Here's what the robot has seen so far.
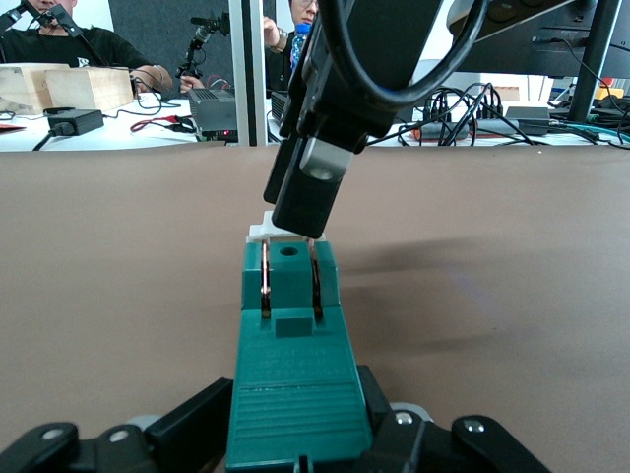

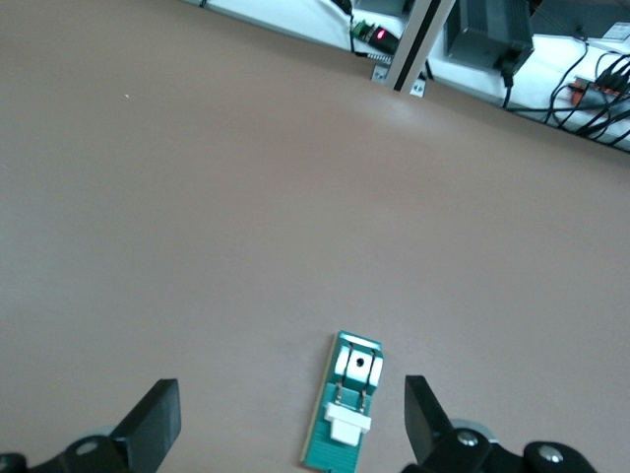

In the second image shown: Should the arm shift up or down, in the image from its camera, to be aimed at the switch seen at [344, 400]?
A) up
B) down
B
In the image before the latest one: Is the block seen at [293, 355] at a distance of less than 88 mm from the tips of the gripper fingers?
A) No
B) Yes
B
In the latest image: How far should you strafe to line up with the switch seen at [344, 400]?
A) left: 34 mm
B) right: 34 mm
B
